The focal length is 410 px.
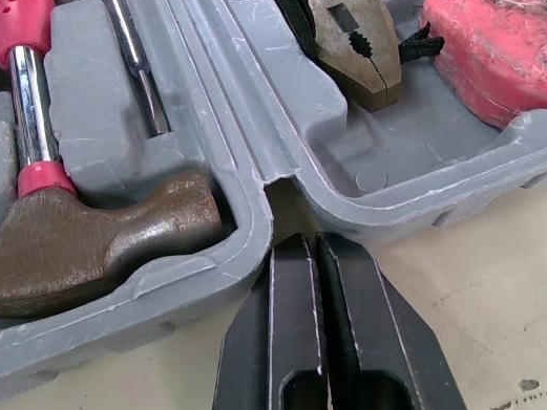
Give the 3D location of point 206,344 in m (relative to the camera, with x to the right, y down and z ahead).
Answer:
(-0.016, 0.033, 0.095)

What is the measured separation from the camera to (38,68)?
0.383 feet

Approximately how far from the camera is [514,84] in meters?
0.099

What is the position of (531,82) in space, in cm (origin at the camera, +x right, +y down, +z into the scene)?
(6.1, -2.9, 9.8)

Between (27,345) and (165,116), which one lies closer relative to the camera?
(27,345)

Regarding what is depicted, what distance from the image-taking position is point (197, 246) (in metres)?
0.089

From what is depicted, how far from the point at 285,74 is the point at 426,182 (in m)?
0.047

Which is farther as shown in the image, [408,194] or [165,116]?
[165,116]

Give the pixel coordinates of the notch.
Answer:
(288, 203)

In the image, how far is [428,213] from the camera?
0.280 ft

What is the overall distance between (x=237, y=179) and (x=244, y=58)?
3.8cm

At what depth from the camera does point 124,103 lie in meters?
0.108

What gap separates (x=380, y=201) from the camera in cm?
8.5

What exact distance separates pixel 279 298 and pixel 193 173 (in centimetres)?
3.8

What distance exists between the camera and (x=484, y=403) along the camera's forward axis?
0.085 m

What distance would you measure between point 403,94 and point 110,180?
7.9cm

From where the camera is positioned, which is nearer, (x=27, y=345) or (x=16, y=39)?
(x=27, y=345)

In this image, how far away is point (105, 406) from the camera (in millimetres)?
90
